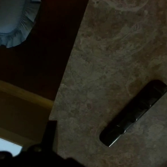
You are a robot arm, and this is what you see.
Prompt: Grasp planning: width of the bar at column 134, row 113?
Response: Around 4.6 centimeters

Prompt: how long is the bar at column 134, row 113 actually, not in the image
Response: Around 22.4 centimeters

